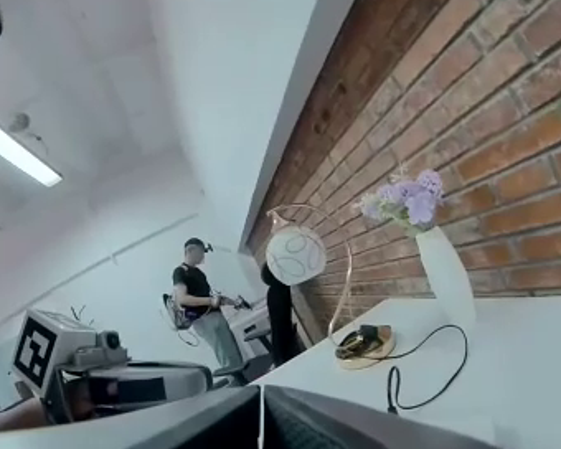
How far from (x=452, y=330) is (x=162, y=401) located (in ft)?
1.792

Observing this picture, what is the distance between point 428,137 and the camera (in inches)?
19.82

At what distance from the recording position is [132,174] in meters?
3.112

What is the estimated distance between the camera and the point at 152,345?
262.9cm

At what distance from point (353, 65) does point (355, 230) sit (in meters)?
0.532

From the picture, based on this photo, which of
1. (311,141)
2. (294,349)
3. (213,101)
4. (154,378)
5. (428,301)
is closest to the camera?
(154,378)

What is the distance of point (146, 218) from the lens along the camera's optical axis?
3019mm

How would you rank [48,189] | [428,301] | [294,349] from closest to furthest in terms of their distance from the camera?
[428,301] → [294,349] → [48,189]

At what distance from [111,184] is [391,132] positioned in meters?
3.539

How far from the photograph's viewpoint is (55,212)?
268.7cm

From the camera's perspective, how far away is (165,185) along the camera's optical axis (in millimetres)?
3194

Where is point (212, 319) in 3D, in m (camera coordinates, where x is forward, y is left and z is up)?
(2.204, 0.653, -0.900)

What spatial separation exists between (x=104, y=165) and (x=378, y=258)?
344.6cm

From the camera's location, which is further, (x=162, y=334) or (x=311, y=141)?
(x=162, y=334)

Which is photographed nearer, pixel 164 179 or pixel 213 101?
pixel 213 101

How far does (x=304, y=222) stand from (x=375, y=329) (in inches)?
30.84

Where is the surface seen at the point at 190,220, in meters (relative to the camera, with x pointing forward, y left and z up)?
(3.168, 1.179, 0.073)

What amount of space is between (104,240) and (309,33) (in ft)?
10.975

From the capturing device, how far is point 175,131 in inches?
120.97

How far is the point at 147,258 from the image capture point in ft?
9.530

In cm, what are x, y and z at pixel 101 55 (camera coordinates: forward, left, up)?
(161.7, 142.6, 146.9)

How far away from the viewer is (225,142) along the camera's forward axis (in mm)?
1379

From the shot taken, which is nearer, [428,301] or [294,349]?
[428,301]
